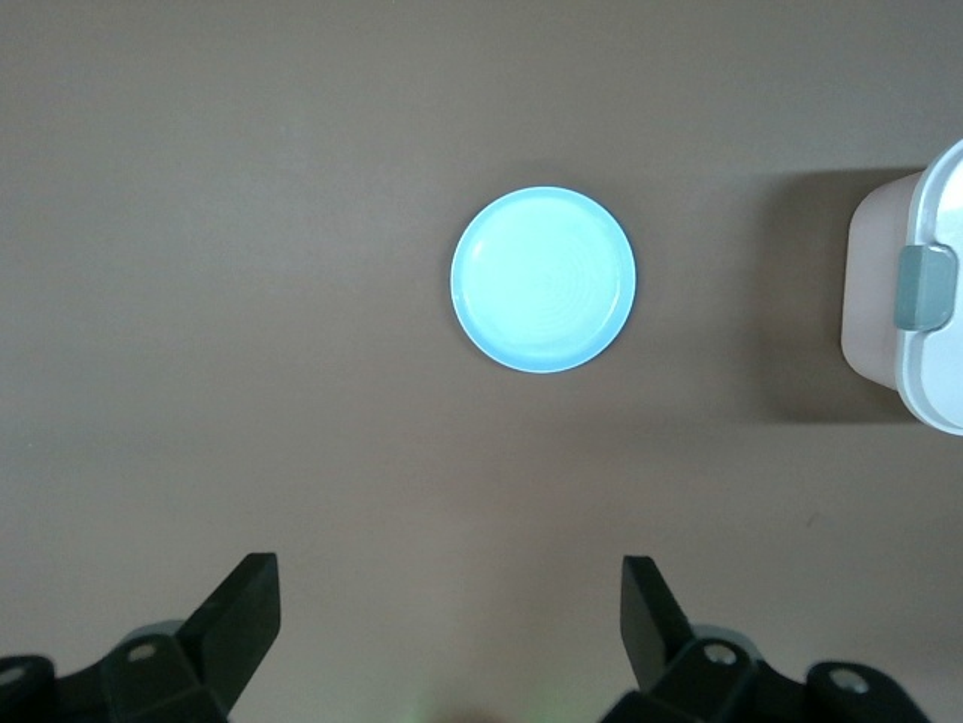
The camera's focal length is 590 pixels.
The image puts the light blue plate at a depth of 23.5 inches.
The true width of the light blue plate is 7.2 inches.
